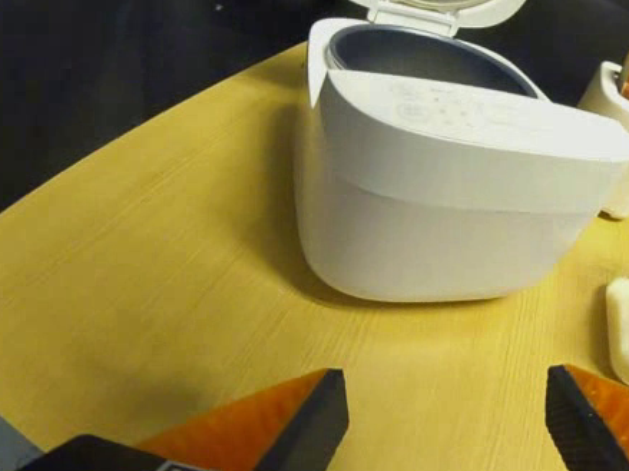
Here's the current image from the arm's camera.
What depth would a depth sensor at the camera report for the point at (194, 106)?
=> Approx. 53.3 cm.
depth of the point at (361, 410)
=> Approx. 28.9 cm.
Tell me the distance from the camera to the point at (363, 40).
=> Approx. 40.5 cm.
